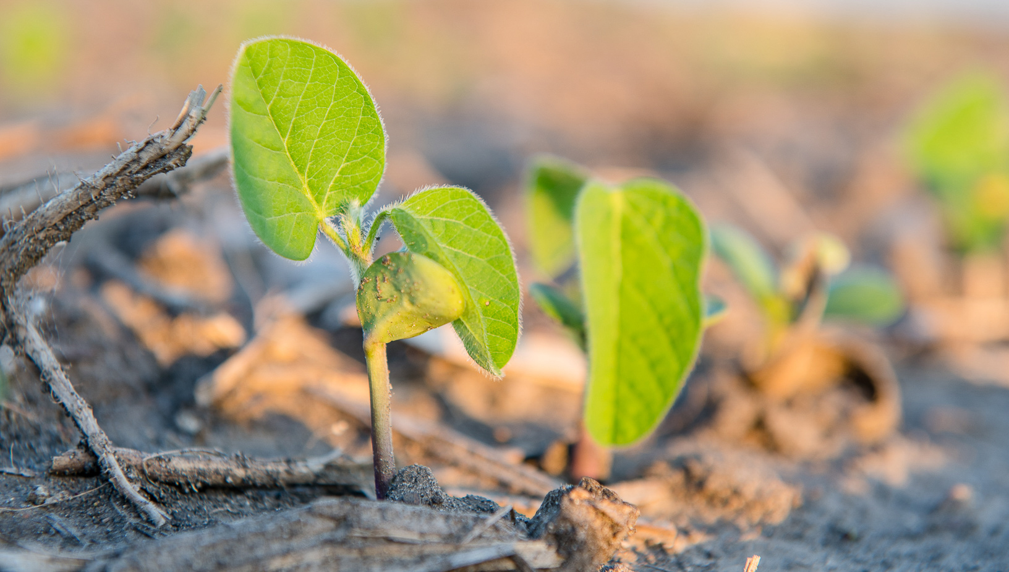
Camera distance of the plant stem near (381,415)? 0.106 m
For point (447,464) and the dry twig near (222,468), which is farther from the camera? point (447,464)
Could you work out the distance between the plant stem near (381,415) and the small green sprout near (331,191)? 0.030 m
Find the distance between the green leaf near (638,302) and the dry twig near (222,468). 0.063 m
